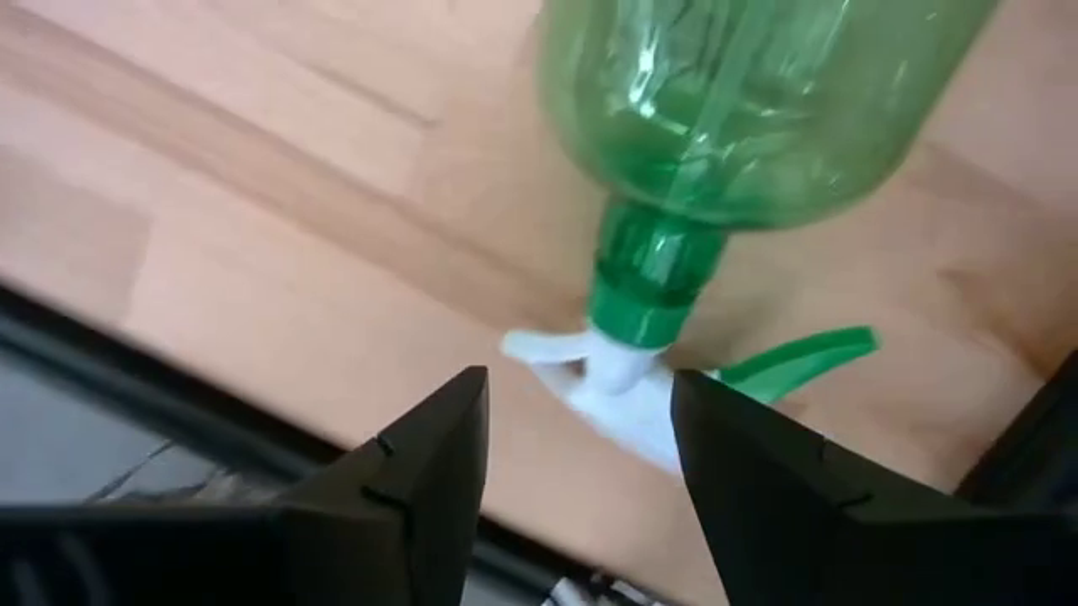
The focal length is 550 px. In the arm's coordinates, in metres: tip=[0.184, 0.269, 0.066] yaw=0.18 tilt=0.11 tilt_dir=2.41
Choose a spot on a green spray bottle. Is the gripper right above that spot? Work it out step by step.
Green spray bottle: at (738, 108)
Spot straight below the gripper: (584, 315)
Error right in the image ≈ 0.035 m
Error up in the image ≈ 0.057 m
Image right, in the arm's axes = (cos(yaw), sin(yaw)) = (cos(0.18), sin(0.18)) = (0.984, 0.179)
Image up, in the arm's axes = (-sin(yaw), cos(yaw)) = (-0.179, 0.984)
Move = error right × image right + error up × image up = 0.035 × (0.984, 0.179) + 0.057 × (-0.179, 0.984) = (0.024, 0.062) m
Goal = tip + move = (0.184, 0.269) + (0.024, 0.062) = (0.208, 0.331) m
Distance to move = √(0.024² + 0.062²) = 0.066 m
Lined up (within 0.02 m)? 0.066 ≥ 0.02, so no
